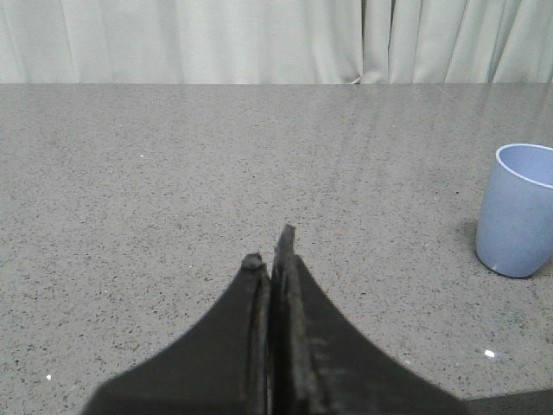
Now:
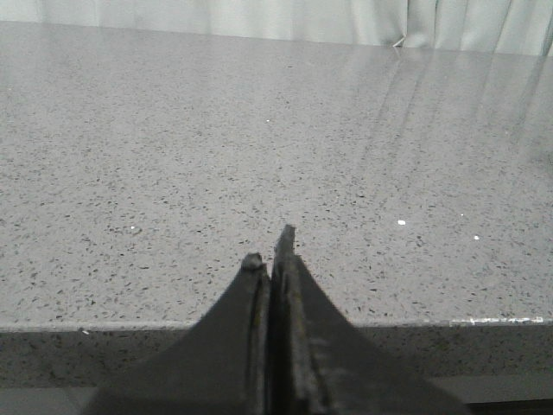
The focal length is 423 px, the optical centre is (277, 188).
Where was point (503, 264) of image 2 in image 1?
[408, 350]
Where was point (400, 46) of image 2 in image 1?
[358, 83]
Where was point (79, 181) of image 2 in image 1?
[85, 296]
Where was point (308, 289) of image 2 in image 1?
on the gripper
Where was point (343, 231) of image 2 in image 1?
hidden
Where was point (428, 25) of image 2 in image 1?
[382, 63]
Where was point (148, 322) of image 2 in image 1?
out of view
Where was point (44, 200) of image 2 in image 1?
[61, 319]
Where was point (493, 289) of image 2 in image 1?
hidden
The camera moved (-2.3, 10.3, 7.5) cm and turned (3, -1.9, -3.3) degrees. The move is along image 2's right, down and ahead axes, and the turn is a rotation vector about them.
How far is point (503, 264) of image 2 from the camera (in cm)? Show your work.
Match in image 1: (408, 350)
Lens distortion: small
With the camera's turn undone = (408, 350) rotated by (-3, 1.9, 3.3) degrees = (416, 386)
Parallax in y = 386 − 264 = 122 px
Pixels from centre = 386 − 188 = 198 px
Depth = (focal length × move down − pixels from centre × move ahead) ÷ parallax = (423 × 10.3 − 198 × 7.5) ÷ 122 = (4356.9 − 1485) ÷ 122 = 2871.9 ÷ 122 = 23.5 cm
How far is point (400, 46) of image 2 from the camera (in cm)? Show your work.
Match in image 1: (358, 83)
Lens distortion: small
With the camera's turn undone = (358, 83) rotated by (-3, 1.9, 3.3) degrees = (377, 111)
Parallax in y = 111 − 46 = 65 px
Pixels from centre = 111 − 188 = -77 px
Depth = (focal length × move down − pixels from centre × move ahead) ÷ parallax = (423 × 10.3 − (-77) × 7.5) ÷ 65 = (4356.9 − (-577.5)) ÷ 65 = 4934.4 ÷ 65 = 75.9 cm
